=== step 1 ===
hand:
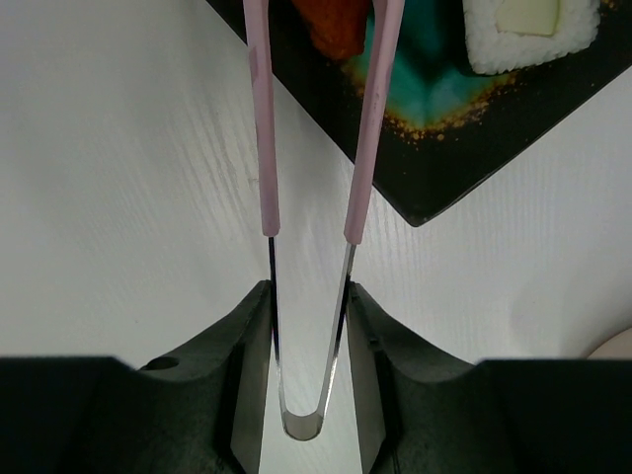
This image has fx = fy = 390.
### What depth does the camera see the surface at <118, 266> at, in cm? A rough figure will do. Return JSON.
{"answer_cm": 21}

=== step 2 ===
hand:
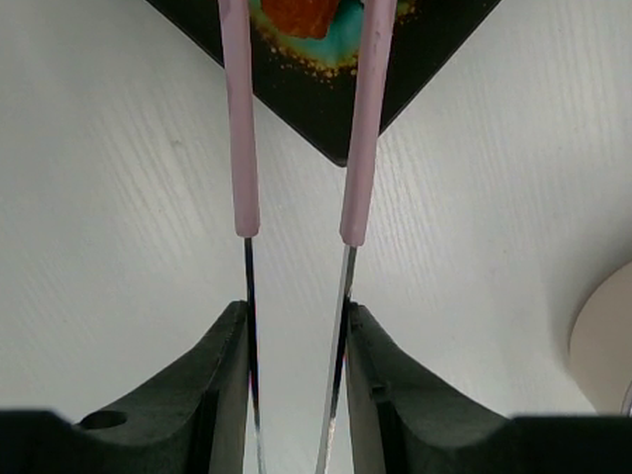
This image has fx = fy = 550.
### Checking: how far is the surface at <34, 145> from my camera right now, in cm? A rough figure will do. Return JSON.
{"answer_cm": 25}

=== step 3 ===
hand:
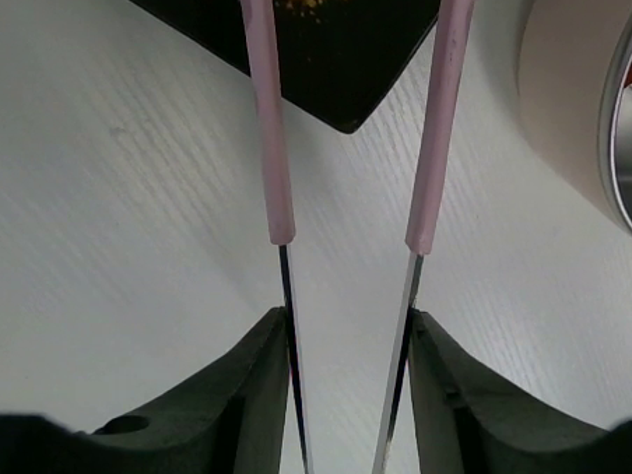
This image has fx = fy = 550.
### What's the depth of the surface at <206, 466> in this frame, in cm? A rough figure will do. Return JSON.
{"answer_cm": 6}

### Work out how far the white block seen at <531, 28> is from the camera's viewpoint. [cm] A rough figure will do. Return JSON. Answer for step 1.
{"answer_cm": 12}

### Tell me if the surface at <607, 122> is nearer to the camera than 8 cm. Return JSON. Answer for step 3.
{"answer": false}

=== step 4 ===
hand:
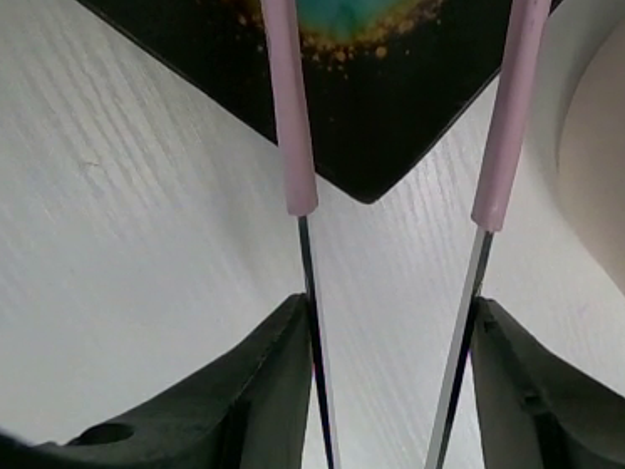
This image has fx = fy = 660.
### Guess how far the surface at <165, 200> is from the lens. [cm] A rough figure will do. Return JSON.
{"answer_cm": 20}

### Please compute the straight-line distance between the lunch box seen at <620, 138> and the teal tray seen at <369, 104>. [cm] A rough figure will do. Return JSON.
{"answer_cm": 7}

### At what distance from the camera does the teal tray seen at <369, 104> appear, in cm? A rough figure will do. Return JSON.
{"answer_cm": 16}

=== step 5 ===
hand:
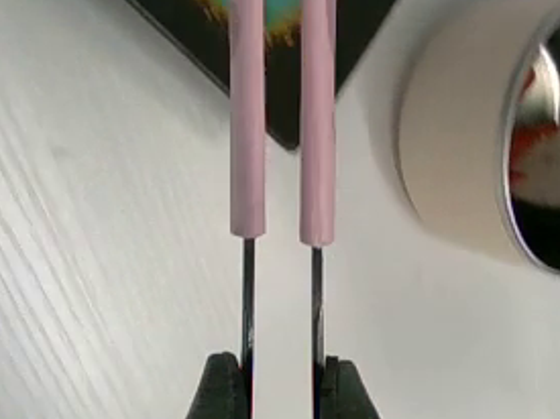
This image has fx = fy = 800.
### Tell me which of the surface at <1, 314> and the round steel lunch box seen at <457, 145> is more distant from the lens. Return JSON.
{"answer": "round steel lunch box seen at <457, 145>"}

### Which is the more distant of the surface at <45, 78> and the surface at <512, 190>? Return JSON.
{"answer": "surface at <512, 190>"}

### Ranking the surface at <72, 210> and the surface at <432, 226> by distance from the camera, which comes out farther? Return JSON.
{"answer": "surface at <432, 226>"}

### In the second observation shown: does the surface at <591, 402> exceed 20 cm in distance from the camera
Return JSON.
{"answer": true}

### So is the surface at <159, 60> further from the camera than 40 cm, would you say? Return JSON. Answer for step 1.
{"answer": false}

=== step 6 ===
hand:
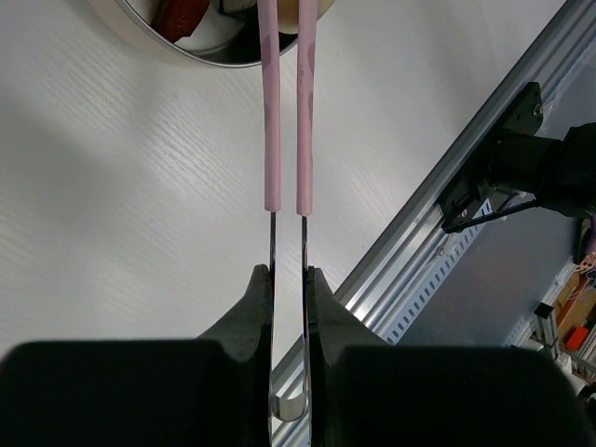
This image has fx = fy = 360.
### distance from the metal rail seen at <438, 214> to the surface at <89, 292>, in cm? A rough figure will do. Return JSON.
{"answer_cm": 36}

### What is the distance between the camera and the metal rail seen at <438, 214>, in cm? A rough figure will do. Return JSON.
{"answer_cm": 42}

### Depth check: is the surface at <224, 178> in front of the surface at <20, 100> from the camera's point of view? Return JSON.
{"answer": false}

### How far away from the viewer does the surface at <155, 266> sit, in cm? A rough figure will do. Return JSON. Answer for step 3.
{"answer_cm": 21}

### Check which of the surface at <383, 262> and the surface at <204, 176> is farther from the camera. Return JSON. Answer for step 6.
{"answer": "surface at <383, 262>"}

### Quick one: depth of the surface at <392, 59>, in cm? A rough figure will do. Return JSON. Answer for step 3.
{"answer_cm": 16}

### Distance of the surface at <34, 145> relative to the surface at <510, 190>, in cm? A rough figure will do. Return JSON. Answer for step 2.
{"answer_cm": 23}

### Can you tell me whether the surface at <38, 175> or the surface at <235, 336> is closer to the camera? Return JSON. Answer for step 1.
{"answer": "surface at <235, 336>"}

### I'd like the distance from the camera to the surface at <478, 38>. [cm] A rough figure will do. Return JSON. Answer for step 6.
{"answer_cm": 36}

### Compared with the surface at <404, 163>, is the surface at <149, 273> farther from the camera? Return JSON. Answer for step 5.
{"answer": false}

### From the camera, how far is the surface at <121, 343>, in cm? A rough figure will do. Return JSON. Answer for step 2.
{"answer_cm": 29}

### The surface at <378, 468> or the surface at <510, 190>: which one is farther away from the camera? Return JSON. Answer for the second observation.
{"answer": "surface at <510, 190>"}

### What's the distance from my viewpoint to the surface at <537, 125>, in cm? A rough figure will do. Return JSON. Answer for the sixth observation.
{"answer_cm": 47}

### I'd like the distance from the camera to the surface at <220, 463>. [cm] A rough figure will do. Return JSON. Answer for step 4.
{"answer_cm": 7}

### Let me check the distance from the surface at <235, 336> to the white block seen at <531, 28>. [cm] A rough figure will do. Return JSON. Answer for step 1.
{"answer_cm": 13}

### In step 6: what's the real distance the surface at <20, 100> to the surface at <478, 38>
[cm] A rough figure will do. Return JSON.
{"answer_cm": 39}

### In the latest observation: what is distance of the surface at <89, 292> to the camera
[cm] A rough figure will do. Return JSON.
{"answer_cm": 23}

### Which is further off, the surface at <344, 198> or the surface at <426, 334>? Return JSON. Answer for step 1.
{"answer": "surface at <426, 334>"}

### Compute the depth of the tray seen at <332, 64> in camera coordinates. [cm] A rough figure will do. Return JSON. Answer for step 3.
{"answer_cm": 16}

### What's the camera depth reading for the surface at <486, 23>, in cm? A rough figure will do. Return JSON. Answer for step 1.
{"answer_cm": 12}

